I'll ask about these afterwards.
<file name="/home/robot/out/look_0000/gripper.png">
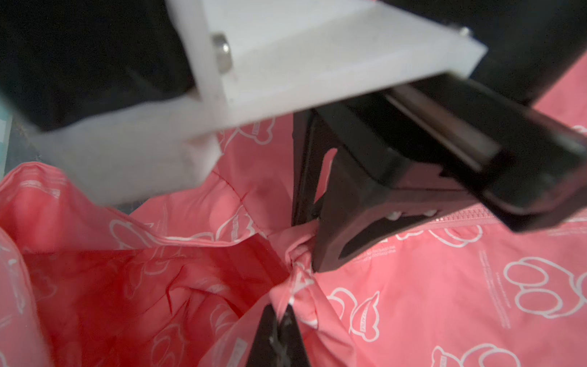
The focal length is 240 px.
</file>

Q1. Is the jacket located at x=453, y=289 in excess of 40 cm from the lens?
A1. No.

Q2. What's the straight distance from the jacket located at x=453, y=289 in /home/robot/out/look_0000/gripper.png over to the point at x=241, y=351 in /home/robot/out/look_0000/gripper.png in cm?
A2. 16.7 cm.

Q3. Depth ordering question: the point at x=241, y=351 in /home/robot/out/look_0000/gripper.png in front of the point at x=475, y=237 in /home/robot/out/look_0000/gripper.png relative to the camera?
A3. Yes.

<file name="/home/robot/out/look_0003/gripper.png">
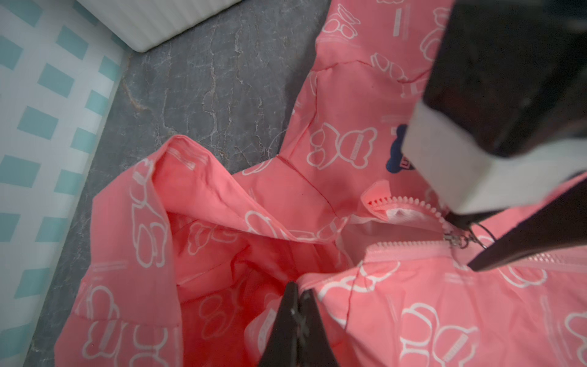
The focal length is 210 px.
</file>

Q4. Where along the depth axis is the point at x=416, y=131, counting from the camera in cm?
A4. 6.4 cm.

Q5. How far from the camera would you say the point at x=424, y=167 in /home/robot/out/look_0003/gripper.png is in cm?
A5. 6.3 cm.

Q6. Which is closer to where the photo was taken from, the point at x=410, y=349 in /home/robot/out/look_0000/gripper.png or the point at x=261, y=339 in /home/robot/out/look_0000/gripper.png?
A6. The point at x=261, y=339 in /home/robot/out/look_0000/gripper.png.

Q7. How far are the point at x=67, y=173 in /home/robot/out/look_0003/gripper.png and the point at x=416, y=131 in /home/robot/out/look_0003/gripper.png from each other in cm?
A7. 42.0 cm.

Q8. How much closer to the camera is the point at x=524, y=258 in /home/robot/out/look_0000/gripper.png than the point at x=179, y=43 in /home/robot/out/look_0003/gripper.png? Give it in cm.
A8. 11.3 cm.

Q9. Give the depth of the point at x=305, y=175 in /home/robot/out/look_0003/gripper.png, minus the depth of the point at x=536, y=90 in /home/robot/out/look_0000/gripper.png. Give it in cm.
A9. 15.1 cm.

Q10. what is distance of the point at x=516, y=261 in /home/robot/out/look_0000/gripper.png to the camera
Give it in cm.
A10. 19.4 cm.

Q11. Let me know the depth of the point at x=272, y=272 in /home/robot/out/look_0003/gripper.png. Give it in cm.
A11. 18.1 cm.

